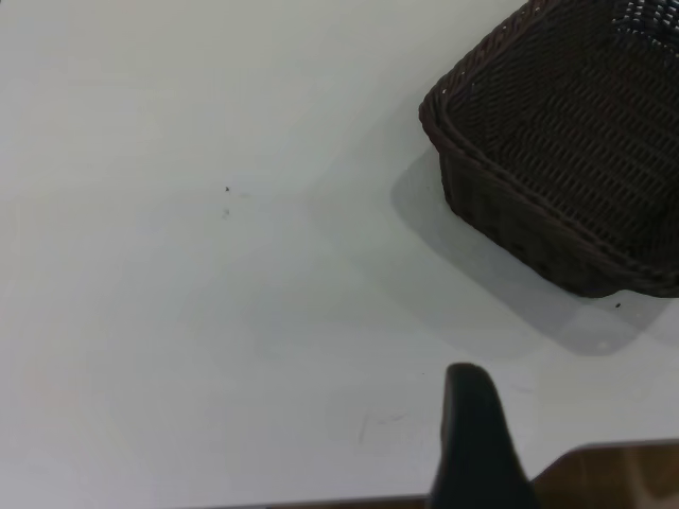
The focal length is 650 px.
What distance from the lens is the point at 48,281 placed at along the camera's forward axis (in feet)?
1.53

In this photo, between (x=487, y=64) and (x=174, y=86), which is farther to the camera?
(x=174, y=86)

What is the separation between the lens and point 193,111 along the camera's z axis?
1.741 feet

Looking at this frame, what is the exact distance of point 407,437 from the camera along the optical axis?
1.361 feet

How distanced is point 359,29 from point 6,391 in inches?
15.58

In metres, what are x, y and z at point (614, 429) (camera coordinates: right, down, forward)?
(0.170, 0.107, 0.416)

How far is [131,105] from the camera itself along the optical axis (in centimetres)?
53.4

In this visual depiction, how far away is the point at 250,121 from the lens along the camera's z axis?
1.727 ft

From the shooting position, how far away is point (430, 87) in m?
0.54

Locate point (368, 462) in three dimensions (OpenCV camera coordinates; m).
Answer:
(0.014, 0.126, 0.408)

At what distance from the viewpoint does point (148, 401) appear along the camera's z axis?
42.7 centimetres

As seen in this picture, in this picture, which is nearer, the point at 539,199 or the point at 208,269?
the point at 539,199

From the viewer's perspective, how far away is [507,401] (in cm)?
42.5

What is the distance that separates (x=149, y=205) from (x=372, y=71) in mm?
215

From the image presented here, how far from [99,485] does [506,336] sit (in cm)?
27.8

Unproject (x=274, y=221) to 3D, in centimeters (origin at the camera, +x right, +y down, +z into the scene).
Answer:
(-5.4, -3.1, 48.6)

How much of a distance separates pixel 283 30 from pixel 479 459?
1.749 ft

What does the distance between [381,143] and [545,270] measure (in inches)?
6.40

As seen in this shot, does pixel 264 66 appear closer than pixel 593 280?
No

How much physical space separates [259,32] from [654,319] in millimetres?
391

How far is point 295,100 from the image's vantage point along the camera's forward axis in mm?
535
